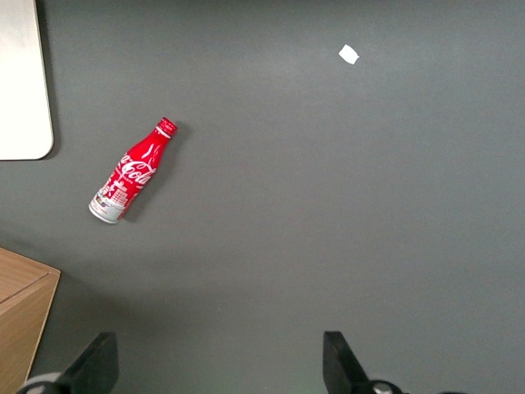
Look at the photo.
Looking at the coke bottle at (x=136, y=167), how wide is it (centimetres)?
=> Around 5.0 centimetres, I'd say.
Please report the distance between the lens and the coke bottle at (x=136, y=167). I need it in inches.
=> 20.5 inches from the camera.
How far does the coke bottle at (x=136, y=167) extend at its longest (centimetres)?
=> About 18.3 centimetres, I think.
